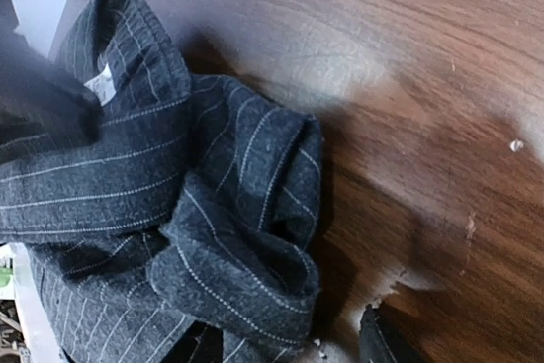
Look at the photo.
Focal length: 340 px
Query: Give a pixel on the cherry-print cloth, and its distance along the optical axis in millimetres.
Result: I can't answer that: there isn't a cherry-print cloth in the photo.
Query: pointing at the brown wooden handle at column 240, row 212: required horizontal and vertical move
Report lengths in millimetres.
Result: The camera can't see the brown wooden handle from here.
